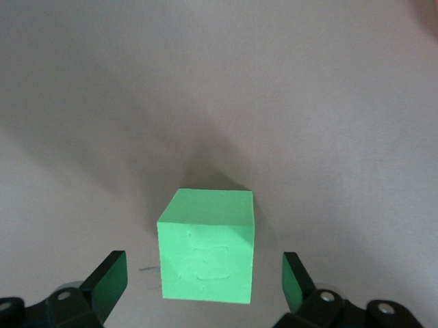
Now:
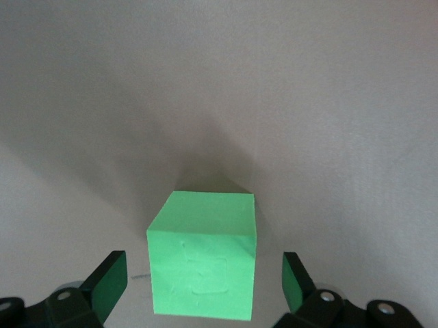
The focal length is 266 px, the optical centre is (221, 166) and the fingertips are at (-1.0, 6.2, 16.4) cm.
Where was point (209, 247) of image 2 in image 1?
[212, 237]
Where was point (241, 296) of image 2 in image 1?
[241, 281]
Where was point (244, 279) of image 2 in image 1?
[244, 265]
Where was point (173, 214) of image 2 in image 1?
[180, 208]
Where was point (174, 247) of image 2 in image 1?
[181, 236]
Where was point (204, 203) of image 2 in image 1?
[208, 199]
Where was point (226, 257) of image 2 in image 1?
[227, 246]
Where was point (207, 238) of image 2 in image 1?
[211, 229]
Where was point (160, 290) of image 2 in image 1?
[168, 276]
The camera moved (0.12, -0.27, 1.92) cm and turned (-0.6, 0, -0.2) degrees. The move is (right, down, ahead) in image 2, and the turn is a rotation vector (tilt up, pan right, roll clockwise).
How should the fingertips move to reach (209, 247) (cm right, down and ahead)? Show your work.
In image 1: (212, 237)
Lens distortion: small
With the camera's turn undone = (212, 237) rotated by (0.6, 0, 0.2) degrees = (212, 234)
Shift in y = 234 − 247 = -13 px
Pixels from centre = 234 − 166 = 68 px
Depth = (focal length × move down − pixels from centre × move ahead) / shift = (266 × (-0.27) − 68 × 1.92) / (-13) = (-71.82 − 130.56) / (-13) = -202.38 / (-13) = 15.6 cm
Right of the camera = (x − centre x) × depth / focal length = (209 − 221) × 15.6 / 266 = -0.7 cm
Down from the camera = (y − centre y) × depth / focal length = (247 − 166) × 15.6 / 266 = 4.8 cm
From the fingertips = (right, down, depth) − fingertips = (-0.7, 4.8, 15.6) − (-1.0, 6.2, 16.4) = (0.3, -1.4, -0.8) cm
Between the fingers? maybe
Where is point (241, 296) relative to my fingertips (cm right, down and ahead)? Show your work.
In image 1: (241, 281)
Lens distortion: small
With the camera's turn undone = (241, 281) rotated by (0.6, 0, 0.2) degrees = (241, 278)
Shift in y = 278 − 296 = -18 px
Pixels from centre = 278 − 166 = 112 px
Depth = (focal length × move down − pixels from centre × move ahead) / shift = (266 × (-0.27) − 112 × 1.92) / (-18) = (-71.82 − 215.04) / (-18) = -286.86 / (-18) = 15.9 cm
Right of the camera = (x − centre x) × depth / focal length = (241 − 221) × 15.9 / 266 = 1.2 cm
Down from the camera = (y − centre y) × depth / focal length = (296 − 166) × 15.9 / 266 = 7.8 cm
From the fingertips = (right, down, depth) − fingertips = (1.2, 7.8, 15.9) − (-1.0, 6.2, 16.4) = (2.2, 1.6, -0.5) cm
Between the fingers? maybe
